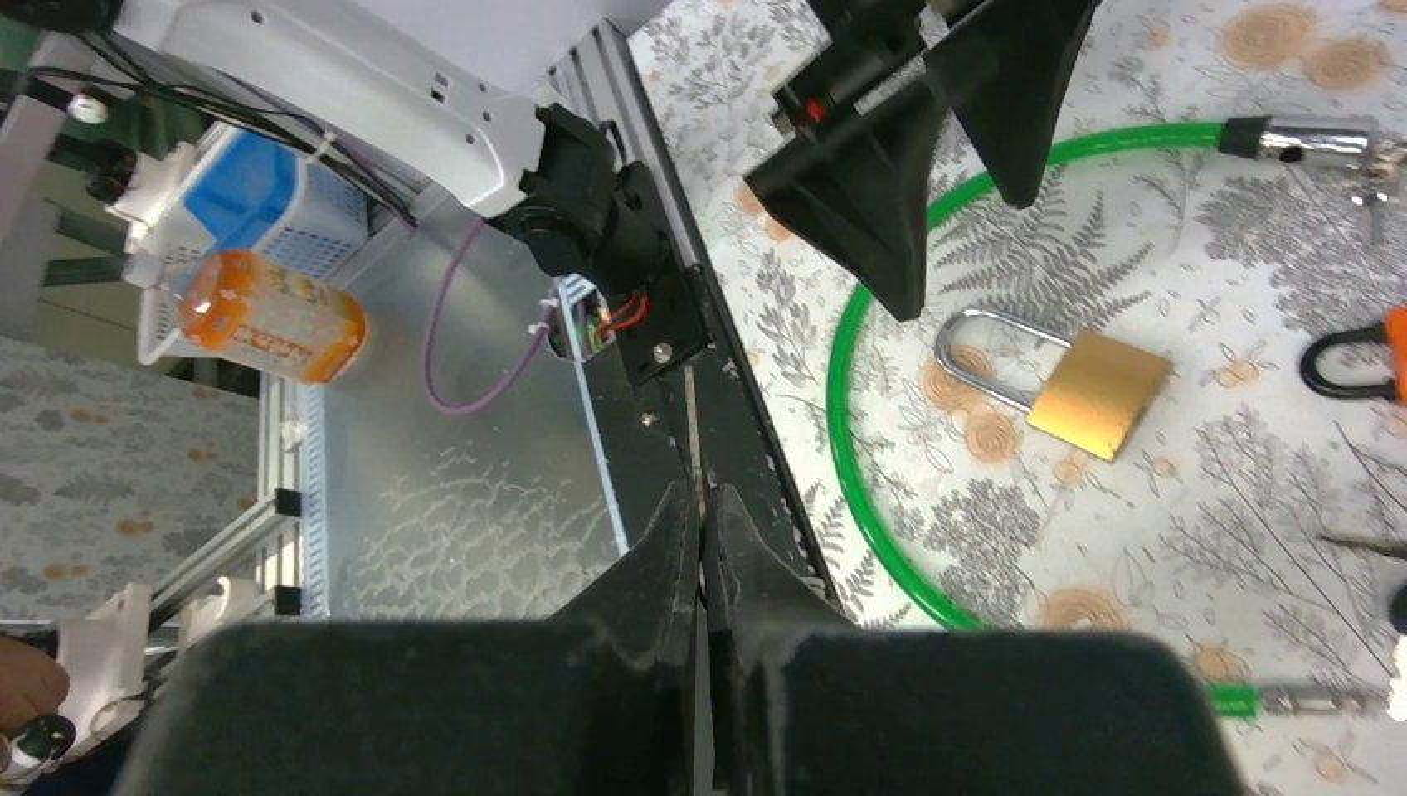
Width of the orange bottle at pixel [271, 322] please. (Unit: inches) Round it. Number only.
4
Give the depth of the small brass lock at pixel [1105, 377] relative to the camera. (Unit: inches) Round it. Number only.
14
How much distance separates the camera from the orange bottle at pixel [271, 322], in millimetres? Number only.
683
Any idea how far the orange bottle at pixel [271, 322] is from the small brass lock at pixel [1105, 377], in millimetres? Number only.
703
